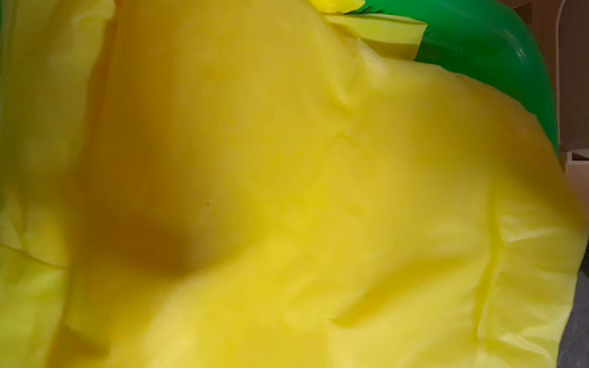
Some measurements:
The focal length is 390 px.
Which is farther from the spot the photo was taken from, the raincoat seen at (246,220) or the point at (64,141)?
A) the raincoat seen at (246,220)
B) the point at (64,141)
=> A
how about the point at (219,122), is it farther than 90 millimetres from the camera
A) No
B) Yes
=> B
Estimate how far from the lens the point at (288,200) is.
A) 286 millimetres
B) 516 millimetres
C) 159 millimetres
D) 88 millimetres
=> C
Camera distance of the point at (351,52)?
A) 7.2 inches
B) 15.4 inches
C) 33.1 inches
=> A
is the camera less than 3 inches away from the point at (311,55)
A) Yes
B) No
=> B
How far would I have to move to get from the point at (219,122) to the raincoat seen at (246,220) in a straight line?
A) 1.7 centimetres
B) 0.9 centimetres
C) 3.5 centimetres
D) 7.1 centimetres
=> C
